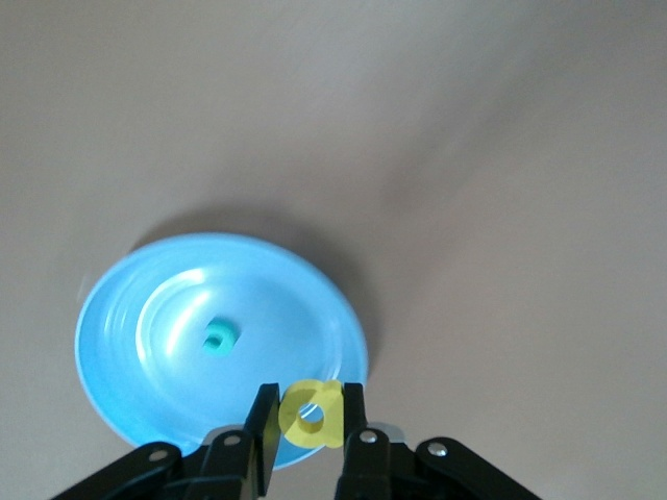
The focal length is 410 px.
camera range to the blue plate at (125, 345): 0.287 m.
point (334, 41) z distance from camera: 0.228 m.
